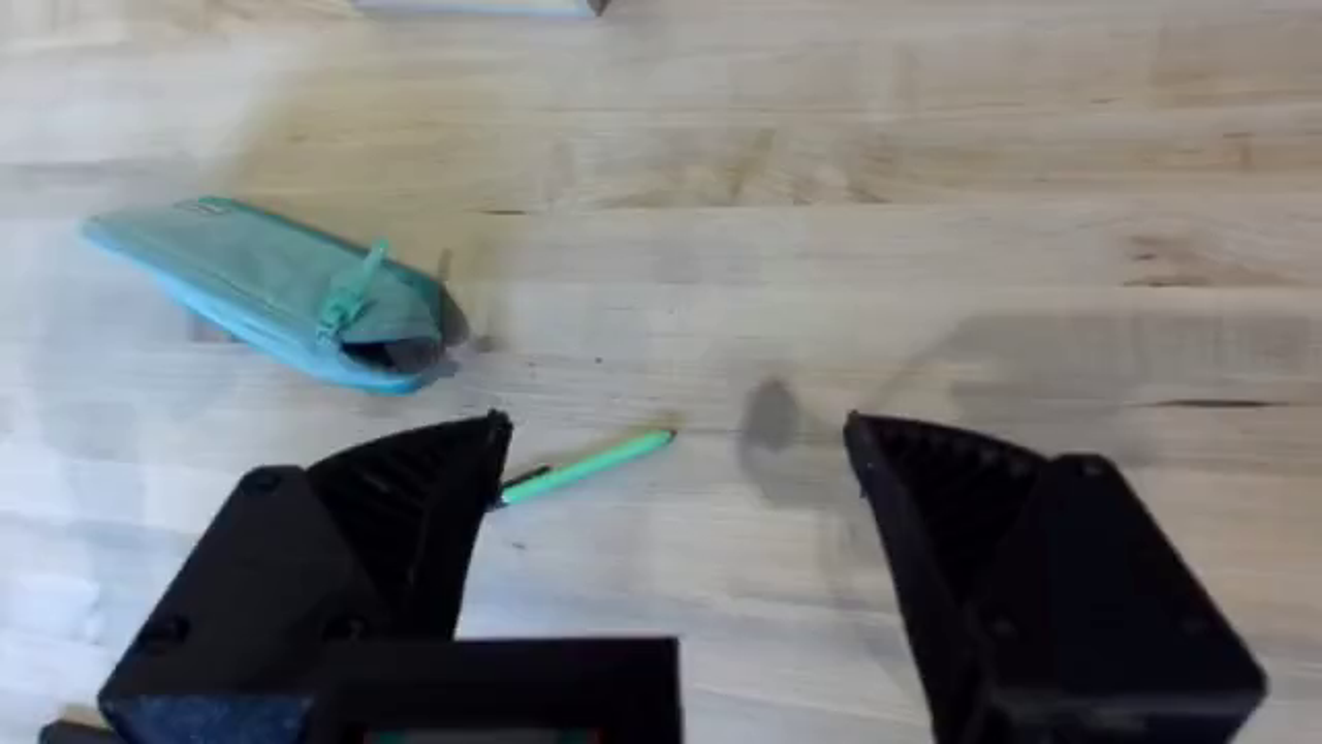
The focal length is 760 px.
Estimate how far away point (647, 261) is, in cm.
45.7
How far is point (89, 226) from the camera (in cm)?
44.4
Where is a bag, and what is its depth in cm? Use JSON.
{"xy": [310, 296], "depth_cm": 42.8}
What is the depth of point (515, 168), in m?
0.485
